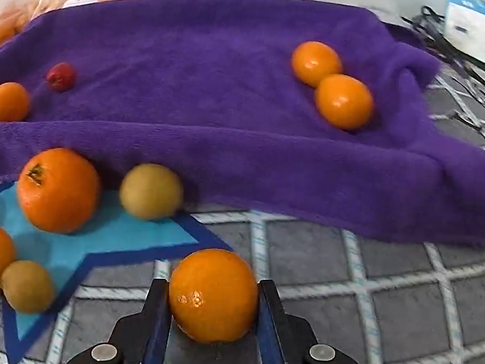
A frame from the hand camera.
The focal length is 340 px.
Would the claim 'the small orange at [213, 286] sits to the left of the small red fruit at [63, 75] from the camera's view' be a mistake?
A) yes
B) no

A

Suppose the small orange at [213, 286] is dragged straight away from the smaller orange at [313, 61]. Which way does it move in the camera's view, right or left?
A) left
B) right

A

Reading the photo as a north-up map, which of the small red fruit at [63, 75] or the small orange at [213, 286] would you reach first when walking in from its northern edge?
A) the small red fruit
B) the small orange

A

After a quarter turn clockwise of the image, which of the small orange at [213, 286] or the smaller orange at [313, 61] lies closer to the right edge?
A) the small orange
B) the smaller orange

B

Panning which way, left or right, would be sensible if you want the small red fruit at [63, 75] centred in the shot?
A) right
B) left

B

